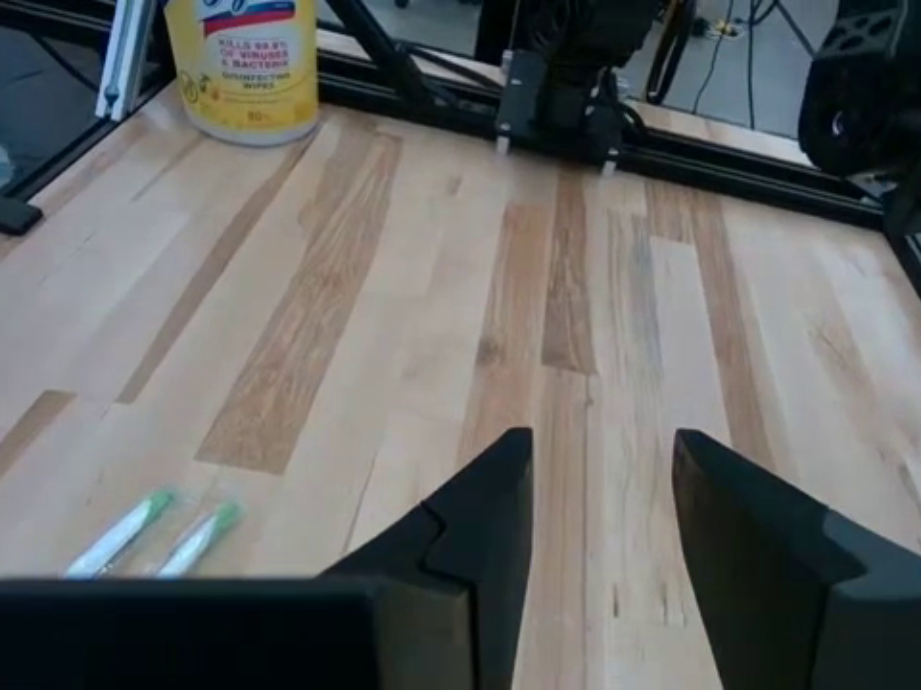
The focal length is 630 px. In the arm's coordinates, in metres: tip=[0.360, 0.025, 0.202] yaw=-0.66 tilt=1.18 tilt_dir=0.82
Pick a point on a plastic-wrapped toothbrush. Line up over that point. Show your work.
Plastic-wrapped toothbrush: at (91, 564)
Spot straight below the gripper: below the image
Offset right in the image ≈ -0.172 m
Offset up in the image ≈ 0.065 m
Image right, in the arm's axes = (cos(yaw), sin(yaw)) = (cos(-0.66), sin(-0.66)) = (0.790, -0.613)
Image up, in the arm's axes = (-sin(yaw), cos(yaw)) = (0.613, 0.790)
Move = offset right × image right + offset up × image up = -0.172 × (0.790, -0.613) + 0.065 × (0.613, 0.790) = (-0.096, 0.157) m
Goal = tip + move = (0.360, 0.025) + (-0.096, 0.157) = (0.264, 0.182) m
Length of the move = √((-0.096)² + 0.157²) = 0.184 m
Lined up to begin with (within 0.02 m)? 0.184 ≥ 0.02, so no
